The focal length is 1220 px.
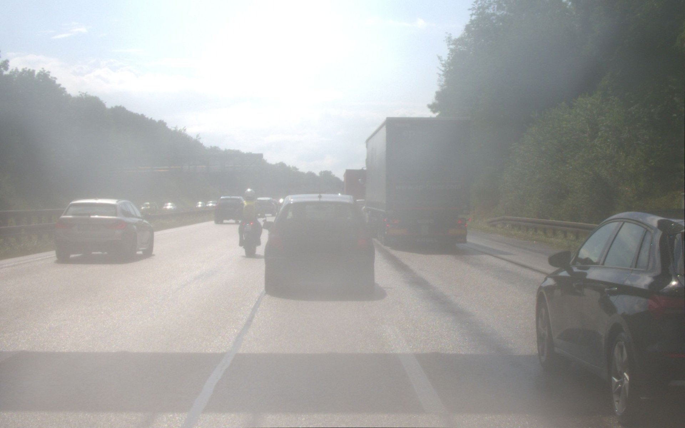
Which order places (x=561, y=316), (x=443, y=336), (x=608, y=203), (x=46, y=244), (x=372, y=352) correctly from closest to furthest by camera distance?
1. (x=561, y=316)
2. (x=372, y=352)
3. (x=443, y=336)
4. (x=46, y=244)
5. (x=608, y=203)

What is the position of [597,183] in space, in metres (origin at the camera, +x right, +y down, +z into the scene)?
(10.77, -1.10, 51.22)

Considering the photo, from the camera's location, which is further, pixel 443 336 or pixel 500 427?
pixel 443 336

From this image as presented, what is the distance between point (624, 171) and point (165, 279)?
3077cm

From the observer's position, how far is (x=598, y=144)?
2182 inches

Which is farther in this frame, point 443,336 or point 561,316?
point 443,336

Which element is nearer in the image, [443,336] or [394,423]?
[394,423]

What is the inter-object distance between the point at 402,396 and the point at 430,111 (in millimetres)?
27849

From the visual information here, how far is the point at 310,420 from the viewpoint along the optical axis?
842 centimetres

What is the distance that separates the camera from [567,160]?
60.6 meters

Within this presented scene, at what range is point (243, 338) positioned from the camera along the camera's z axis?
13228mm

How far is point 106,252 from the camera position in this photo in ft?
92.3

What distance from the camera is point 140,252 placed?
1133 inches

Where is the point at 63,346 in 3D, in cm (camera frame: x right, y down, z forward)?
(-280, 138, 1239)

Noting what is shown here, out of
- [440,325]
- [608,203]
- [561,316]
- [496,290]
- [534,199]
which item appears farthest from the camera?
[534,199]

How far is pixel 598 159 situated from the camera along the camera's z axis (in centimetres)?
4970

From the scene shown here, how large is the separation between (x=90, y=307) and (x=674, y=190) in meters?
32.1

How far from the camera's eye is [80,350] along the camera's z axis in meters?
12.1

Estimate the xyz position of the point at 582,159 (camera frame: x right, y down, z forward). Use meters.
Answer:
(11.03, -2.25, 55.65)

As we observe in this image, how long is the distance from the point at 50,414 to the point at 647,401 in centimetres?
404

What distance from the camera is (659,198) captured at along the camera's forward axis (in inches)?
1739

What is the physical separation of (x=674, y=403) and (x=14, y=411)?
458cm

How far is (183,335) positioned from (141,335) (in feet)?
1.68
